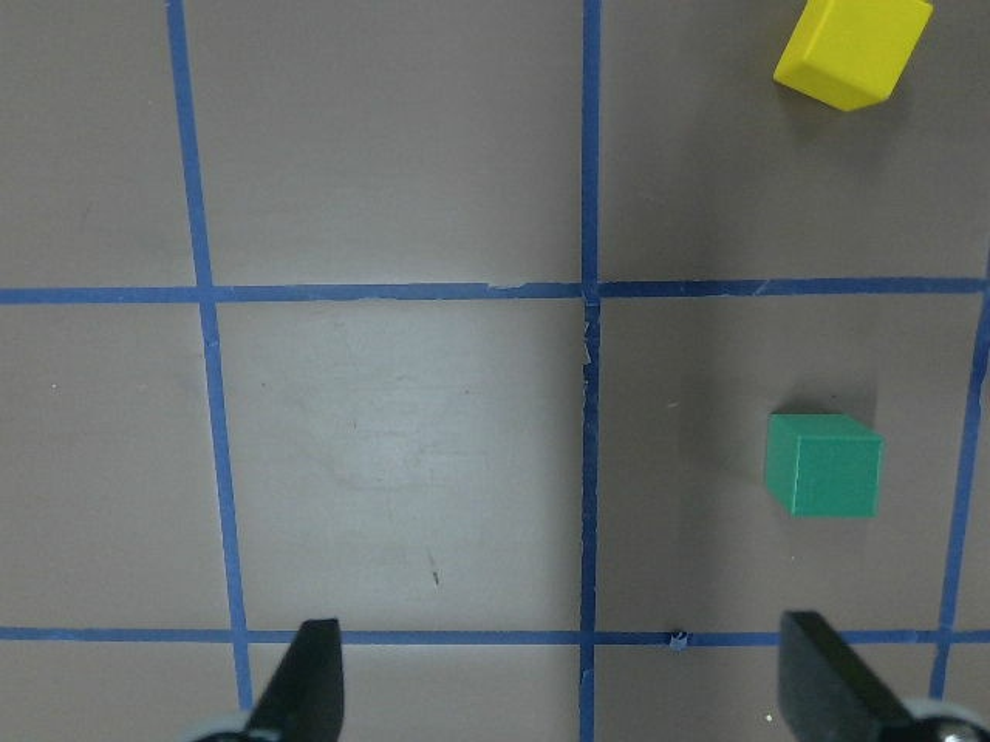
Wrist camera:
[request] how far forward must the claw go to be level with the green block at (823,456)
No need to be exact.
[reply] The green block at (823,456) is 10 in ahead.
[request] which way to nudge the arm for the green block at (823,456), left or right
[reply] Going by the photo, right.
